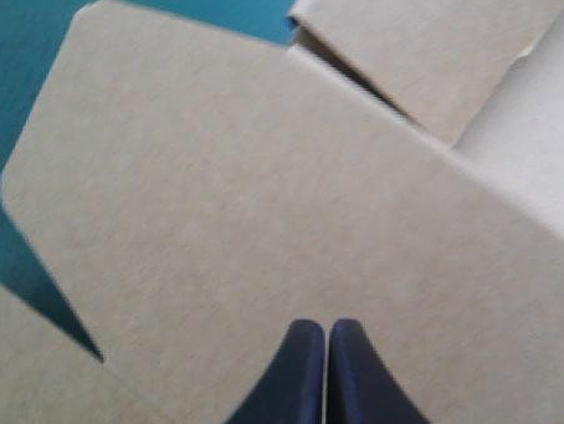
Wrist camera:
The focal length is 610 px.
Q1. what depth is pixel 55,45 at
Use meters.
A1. 0.387 meters

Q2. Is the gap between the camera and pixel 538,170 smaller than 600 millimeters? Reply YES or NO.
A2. YES

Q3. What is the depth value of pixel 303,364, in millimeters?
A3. 99 millimeters

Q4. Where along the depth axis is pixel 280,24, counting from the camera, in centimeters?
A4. 35.9 centimeters

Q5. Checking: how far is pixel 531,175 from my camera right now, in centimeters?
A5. 31.8 centimeters

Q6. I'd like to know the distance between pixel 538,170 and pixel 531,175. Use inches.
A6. 0.2 inches

